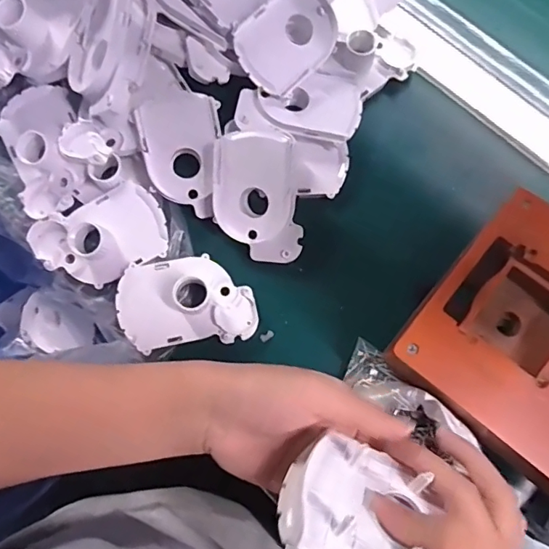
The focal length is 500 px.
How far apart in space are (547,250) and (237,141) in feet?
0.767

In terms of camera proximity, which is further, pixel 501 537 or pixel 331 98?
pixel 331 98

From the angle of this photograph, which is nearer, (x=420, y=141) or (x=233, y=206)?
(x=233, y=206)

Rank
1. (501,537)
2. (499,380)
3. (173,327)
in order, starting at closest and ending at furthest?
(501,537) → (499,380) → (173,327)

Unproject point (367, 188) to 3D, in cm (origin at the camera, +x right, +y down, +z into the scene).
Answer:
(7.8, -7.2, 41.5)

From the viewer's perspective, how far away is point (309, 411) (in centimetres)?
25.1

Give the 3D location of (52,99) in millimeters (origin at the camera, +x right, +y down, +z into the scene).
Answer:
(-181, -143, 405)

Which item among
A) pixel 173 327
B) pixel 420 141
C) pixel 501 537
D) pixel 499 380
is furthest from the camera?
pixel 420 141

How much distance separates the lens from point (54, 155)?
1.287 feet

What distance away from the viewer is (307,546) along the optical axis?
22.3cm

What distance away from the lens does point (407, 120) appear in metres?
0.444

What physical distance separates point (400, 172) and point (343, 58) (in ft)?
0.365

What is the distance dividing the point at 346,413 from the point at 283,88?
0.273 meters

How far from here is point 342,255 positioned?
1.323ft

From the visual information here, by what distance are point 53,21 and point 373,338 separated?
1.133ft

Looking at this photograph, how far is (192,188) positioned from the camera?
1.319 ft

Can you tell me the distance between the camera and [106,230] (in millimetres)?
393

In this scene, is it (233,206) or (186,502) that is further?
(186,502)

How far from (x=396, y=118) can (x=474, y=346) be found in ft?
0.734

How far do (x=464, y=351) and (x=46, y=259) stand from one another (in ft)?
1.033

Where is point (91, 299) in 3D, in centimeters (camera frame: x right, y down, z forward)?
(-14.6, 2.0, 39.5)

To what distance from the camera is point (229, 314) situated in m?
0.383

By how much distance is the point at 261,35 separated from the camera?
1.295 feet
